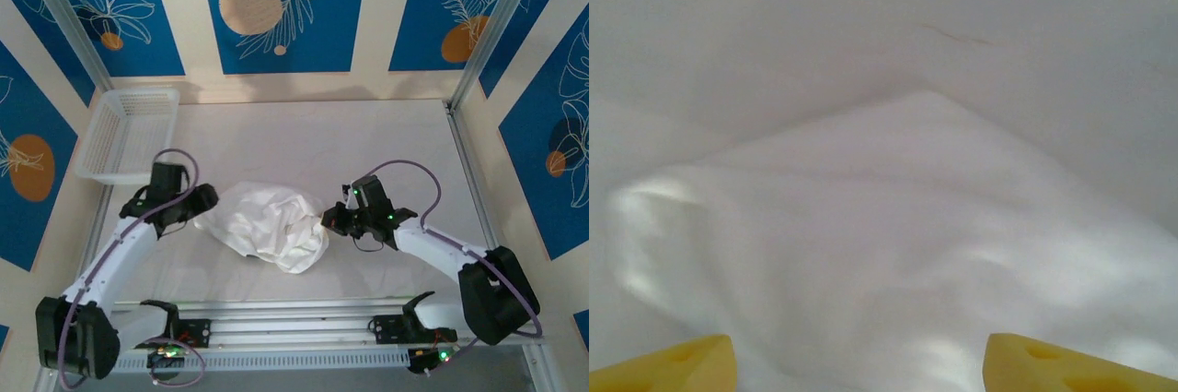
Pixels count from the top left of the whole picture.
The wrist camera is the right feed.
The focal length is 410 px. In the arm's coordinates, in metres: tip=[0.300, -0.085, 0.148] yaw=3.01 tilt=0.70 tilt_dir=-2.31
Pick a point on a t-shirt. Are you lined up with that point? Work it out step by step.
T-shirt: at (874, 235)
Spot straight below the gripper: (751, 295)
Error right in the image ≈ 0.073 m
Error up in the image ≈ 0.031 m
Image right, in the arm's axes = (cos(yaw), sin(yaw)) = (cos(3.01), sin(3.01)) = (-0.991, 0.131)
Image up, in the arm's axes = (-sin(yaw), cos(yaw)) = (-0.131, -0.991)
Move = error right × image right + error up × image up = 0.073 × (-0.991, 0.131) + 0.031 × (-0.131, -0.991) = (-0.076, -0.021) m
Target = tip + move = (0.300, -0.085) + (-0.076, -0.021) = (0.224, -0.106) m
Distance to move = √((-0.076)² + (-0.021)²) = 0.079 m
Lined up (within 0.02 m)? 0.079 ≥ 0.02, so no
